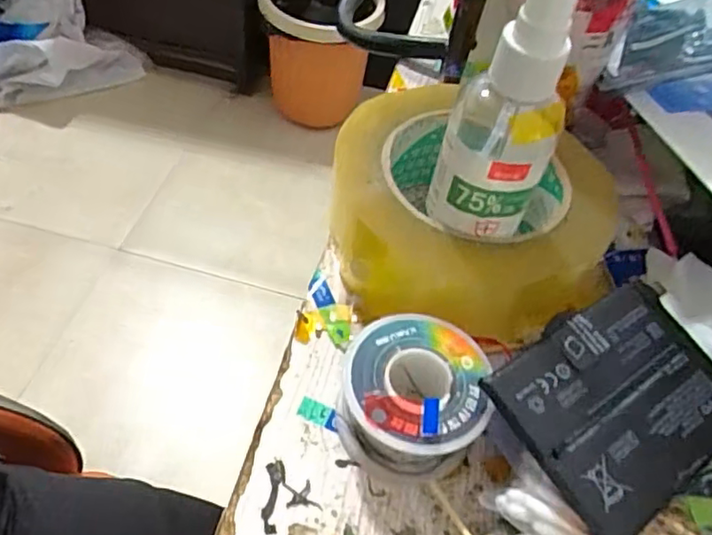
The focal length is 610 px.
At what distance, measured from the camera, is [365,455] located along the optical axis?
0.224 m

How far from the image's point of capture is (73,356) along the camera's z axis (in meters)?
1.085

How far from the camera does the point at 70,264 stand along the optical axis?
1.186 meters

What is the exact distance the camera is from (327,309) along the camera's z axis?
0.267 meters

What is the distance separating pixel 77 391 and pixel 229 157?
0.674m

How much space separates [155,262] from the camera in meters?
1.208

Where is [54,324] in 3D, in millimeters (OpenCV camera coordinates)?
(-551, 104, 1109)

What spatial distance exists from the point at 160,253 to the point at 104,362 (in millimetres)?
251

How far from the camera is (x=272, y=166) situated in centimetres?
148.8

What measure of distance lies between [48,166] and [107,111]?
200mm

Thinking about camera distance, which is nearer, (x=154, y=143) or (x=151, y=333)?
(x=151, y=333)

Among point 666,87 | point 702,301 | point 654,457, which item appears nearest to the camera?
point 654,457

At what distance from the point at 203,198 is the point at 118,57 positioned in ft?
1.422

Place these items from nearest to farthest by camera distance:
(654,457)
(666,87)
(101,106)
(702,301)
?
(654,457) < (702,301) < (666,87) < (101,106)

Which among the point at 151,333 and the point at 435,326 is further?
the point at 151,333

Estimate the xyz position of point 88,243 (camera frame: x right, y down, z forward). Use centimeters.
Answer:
(-53.2, -4.8, 120.6)

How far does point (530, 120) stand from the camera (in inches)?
8.09

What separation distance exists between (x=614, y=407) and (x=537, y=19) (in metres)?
0.132

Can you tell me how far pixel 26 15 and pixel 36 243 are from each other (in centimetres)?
55.8

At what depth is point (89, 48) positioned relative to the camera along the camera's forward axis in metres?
1.409

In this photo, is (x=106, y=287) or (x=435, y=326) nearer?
(x=435, y=326)

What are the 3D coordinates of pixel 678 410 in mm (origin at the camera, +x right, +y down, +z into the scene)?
(115, 51, 216)

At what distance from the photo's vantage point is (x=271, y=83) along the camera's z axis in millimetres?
1557
